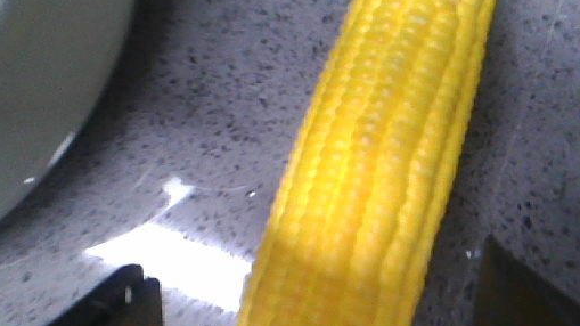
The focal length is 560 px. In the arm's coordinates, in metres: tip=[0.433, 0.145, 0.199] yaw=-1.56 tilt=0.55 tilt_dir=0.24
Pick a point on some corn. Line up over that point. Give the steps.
Corn: pixel (334, 290)
Where the gripper would land: (336, 286)
Gap right in the picture ≈ -0.001 m
Gap up in the picture ≈ -0.001 m
Picture right, in the arm's axes = (cos(yaw), sin(yaw)) = (cos(-1.56), sin(-1.56)) = (0.011, -1.000)
Picture up, in the arm's axes = (-sin(yaw), cos(yaw)) = (1.000, 0.011)
Move = gap right * picture right + gap up * picture up = -0.001 * (0.011, -1.000) + (-0.001) * (1.000, 0.011) = (-0.001, 0.001) m
New position = tip + move = (0.433, 0.145) + (-0.001, 0.001) = (0.432, 0.146) m
Distance to move = sqrt((-0.001)^2 + 0.001^2) = 0.001 m
Already lined up (within 0.02 m)? 0.001 < 0.02, so yes
